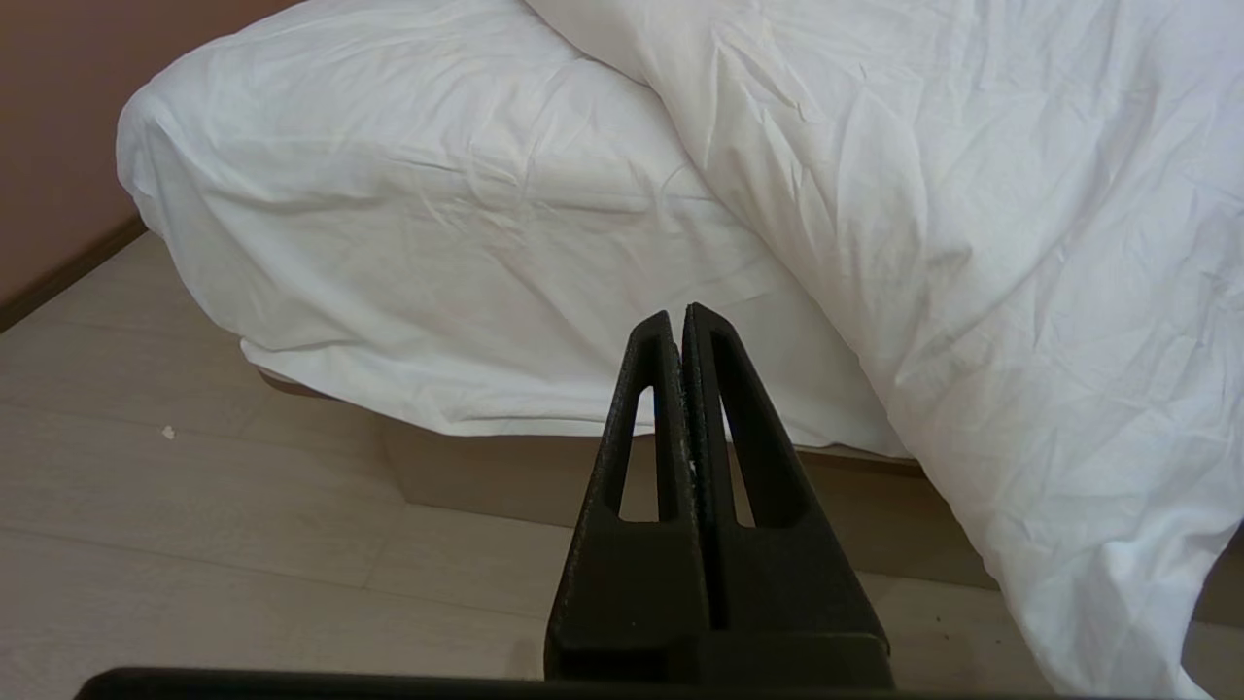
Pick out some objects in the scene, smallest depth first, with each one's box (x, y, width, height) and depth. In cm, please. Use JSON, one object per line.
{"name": "bed", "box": [118, 0, 1126, 696], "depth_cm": 34.7}
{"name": "white duvet", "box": [531, 0, 713, 696], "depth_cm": 34.8}
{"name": "white bed sheet", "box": [118, 0, 788, 456], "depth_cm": 50.9}

